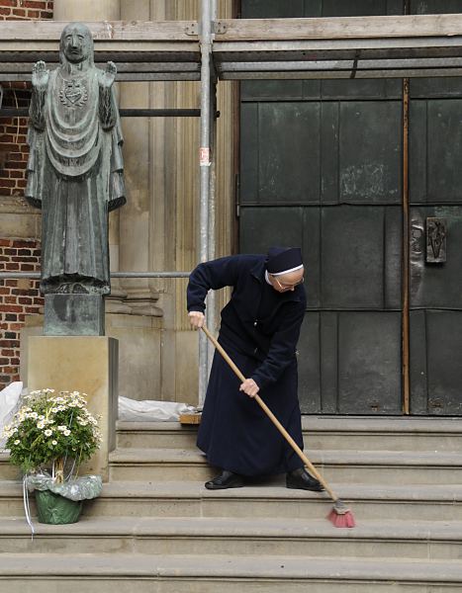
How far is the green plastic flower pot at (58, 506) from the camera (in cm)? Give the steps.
Opposite edges: (35, 507), (82, 507)
Real size ≈ 28.9 cm
Size in pixels = 82 - 35 = 47 px
Focal length ≈ 1130 px
Depth = focal length · real size / size in pixels = 1130 · 28.9 / 47 = 694.8 cm
